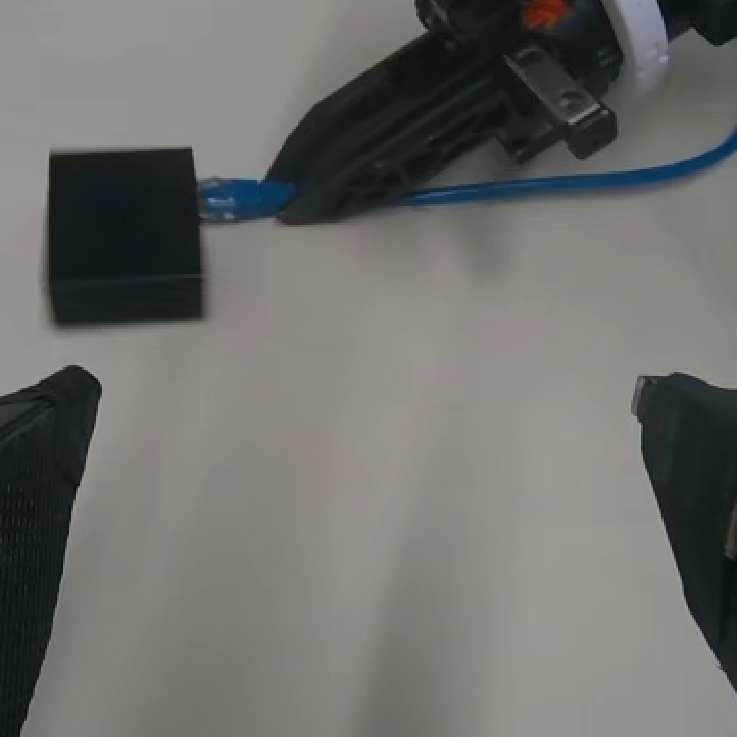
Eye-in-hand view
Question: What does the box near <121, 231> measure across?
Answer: Probably around 4.4 cm.

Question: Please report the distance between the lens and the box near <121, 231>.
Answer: 23.7 cm, roughly.

